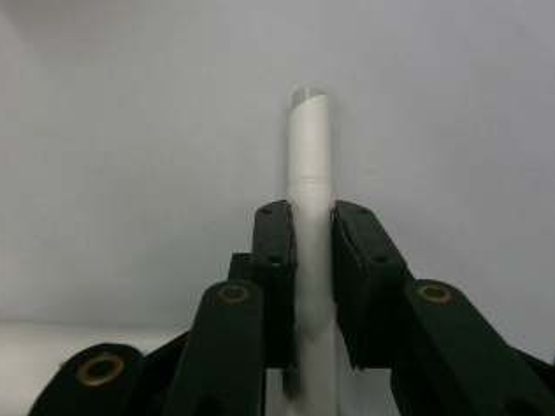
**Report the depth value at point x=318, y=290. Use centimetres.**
8.9

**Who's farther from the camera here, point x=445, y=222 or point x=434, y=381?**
point x=445, y=222

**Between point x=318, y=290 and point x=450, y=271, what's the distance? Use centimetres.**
4.7

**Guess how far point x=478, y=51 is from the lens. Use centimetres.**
12.9

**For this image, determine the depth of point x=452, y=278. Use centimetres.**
11.2

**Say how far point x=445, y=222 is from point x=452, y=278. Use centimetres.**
1.7

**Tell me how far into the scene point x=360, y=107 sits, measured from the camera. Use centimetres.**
12.5

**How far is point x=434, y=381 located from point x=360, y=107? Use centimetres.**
9.0

